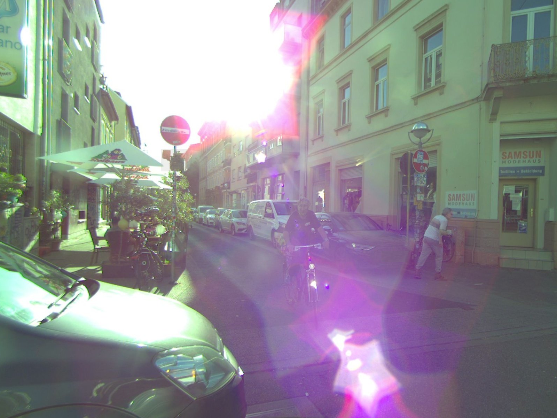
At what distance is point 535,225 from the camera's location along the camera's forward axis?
9741 mm

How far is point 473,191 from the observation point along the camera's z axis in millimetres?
9737

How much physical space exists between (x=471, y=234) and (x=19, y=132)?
13200 mm

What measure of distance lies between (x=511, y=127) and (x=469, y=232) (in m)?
3.05

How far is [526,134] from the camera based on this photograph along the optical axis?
9.51 metres

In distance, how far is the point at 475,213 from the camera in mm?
9719

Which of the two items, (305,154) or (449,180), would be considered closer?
(449,180)

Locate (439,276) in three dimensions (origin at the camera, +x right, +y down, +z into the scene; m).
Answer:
(3.69, 1.48, 7.68)

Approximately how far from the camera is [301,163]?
68.8ft

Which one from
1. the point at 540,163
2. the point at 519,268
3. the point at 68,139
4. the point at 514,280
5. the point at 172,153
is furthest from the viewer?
the point at 68,139

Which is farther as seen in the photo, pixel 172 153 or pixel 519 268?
pixel 519 268

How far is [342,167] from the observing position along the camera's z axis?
17.3 meters

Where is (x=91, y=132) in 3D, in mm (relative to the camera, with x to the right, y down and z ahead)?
(-10622, -4173, 19963)

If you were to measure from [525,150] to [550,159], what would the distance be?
2.59 ft

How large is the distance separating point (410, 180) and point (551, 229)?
4222 millimetres

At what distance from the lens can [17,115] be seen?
29.7ft

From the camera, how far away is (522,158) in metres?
9.85

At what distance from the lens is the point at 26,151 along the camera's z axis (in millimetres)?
10040

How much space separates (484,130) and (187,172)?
234ft

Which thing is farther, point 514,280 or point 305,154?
point 305,154

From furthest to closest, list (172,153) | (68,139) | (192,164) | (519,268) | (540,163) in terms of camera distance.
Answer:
1. (192,164)
2. (68,139)
3. (540,163)
4. (519,268)
5. (172,153)

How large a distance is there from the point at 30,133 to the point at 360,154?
12.0 m

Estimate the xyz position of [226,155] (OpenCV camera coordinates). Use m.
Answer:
(-6.26, -6.29, 41.95)
